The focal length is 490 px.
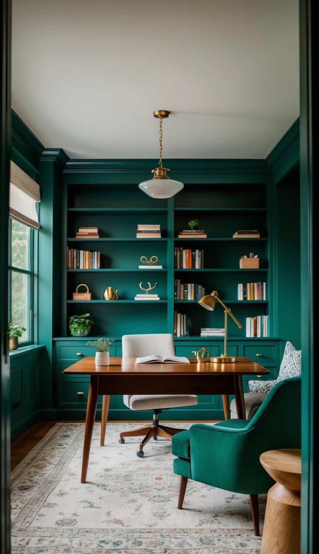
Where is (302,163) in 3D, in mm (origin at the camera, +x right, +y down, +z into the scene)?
(496, -393, 1697)

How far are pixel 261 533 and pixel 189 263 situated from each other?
3.25 metres

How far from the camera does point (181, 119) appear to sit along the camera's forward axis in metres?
4.22

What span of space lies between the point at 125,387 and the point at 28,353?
161 centimetres

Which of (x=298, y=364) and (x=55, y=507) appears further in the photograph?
(x=298, y=364)

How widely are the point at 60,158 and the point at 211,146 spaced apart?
5.26 ft

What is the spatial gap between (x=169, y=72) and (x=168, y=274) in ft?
8.18

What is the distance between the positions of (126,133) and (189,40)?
66.6 inches

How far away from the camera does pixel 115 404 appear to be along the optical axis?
5.20 m

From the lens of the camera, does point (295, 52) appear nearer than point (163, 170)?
Yes

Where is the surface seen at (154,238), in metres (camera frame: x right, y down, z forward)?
(-0.06, -0.42, 5.44)

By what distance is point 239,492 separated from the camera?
2.53m

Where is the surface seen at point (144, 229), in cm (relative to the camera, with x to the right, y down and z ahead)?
(-17, -54, 548)

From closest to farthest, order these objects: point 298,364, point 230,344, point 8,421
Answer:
1. point 8,421
2. point 298,364
3. point 230,344

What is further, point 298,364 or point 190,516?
point 298,364

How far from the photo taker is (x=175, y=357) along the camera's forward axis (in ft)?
12.7

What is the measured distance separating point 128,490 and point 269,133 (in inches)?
130

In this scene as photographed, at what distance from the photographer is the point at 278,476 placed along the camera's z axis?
6.81 feet

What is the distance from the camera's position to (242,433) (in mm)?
2475

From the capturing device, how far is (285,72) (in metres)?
3.34

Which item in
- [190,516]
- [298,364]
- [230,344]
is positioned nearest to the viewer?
[190,516]

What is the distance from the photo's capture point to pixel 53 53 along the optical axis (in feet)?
10.2

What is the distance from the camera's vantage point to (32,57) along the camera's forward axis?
10.3 feet
